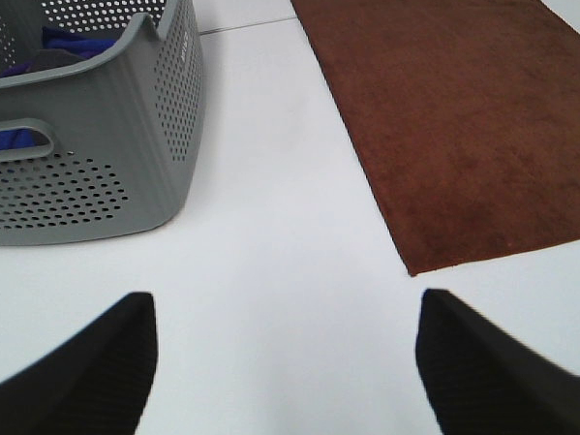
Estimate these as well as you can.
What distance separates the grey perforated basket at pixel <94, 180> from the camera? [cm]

About 38.8 cm.

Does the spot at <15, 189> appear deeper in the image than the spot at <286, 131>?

Nope.

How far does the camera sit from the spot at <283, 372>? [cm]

About 36.5 cm.

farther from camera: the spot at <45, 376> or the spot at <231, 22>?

The spot at <231, 22>.

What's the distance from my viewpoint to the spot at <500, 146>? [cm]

About 49.6 cm.

